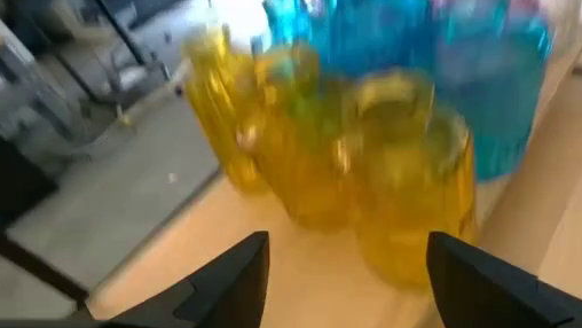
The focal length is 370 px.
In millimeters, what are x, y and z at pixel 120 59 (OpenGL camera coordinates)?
(-1478, 911, -3357)

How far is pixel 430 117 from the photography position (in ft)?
0.48

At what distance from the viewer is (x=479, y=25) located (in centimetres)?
17.3

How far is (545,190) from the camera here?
0.24 meters

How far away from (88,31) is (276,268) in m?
3.56

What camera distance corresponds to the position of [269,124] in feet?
0.65

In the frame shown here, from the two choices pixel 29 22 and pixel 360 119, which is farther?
pixel 29 22

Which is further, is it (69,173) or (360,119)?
(69,173)

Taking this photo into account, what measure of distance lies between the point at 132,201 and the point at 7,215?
85.0 centimetres

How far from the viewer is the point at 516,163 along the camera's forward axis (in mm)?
212

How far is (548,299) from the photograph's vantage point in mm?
62

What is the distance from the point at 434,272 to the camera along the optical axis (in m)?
0.10

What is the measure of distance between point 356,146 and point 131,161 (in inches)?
94.18

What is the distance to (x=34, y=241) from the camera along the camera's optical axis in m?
2.06

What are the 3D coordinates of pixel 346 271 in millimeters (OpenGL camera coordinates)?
(31, -60, -205)

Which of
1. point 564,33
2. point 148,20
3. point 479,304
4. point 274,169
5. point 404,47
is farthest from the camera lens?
point 148,20

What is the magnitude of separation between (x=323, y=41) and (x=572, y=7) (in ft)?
0.65
